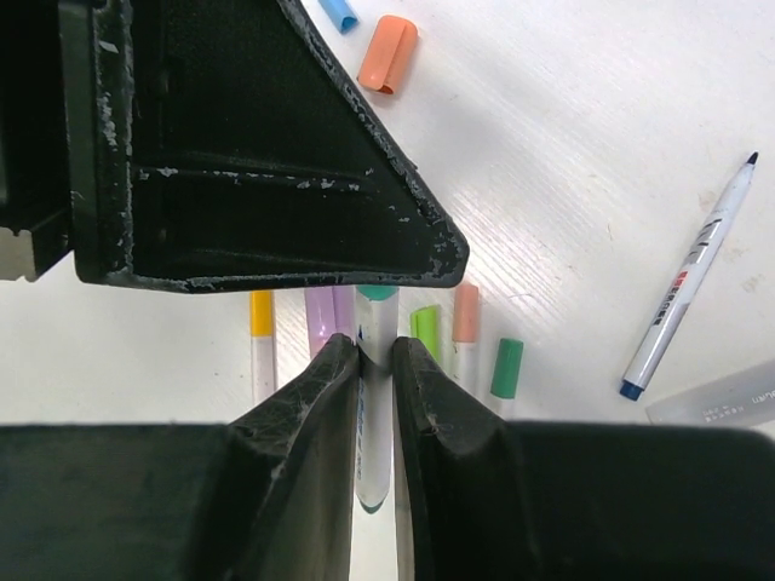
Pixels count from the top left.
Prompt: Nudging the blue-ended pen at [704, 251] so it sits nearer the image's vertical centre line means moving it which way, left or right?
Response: left

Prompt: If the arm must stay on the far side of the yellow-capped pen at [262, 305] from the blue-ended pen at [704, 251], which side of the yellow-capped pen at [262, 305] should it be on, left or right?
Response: left

